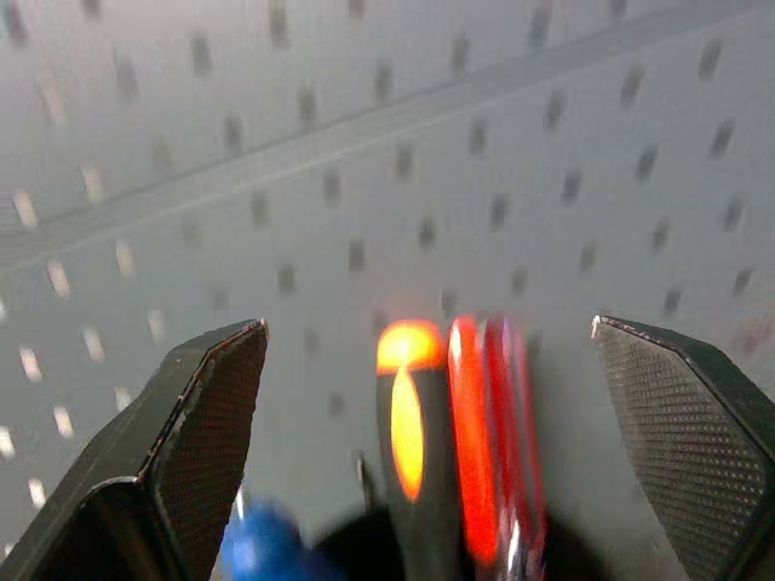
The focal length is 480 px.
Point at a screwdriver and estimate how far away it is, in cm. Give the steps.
Pixel: (413, 387)
Edges: (381, 454), (455, 447)
Size in the image = √((455 - 381)² + (454 - 447)²) = 74 px
Actual size ≈ 2.3 cm
Distance = focal length · actual size / size in the image = 480 · 2.3 / 74 = 14.9 cm
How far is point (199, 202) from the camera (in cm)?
17.0
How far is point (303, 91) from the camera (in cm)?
15.9
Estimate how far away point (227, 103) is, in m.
0.160
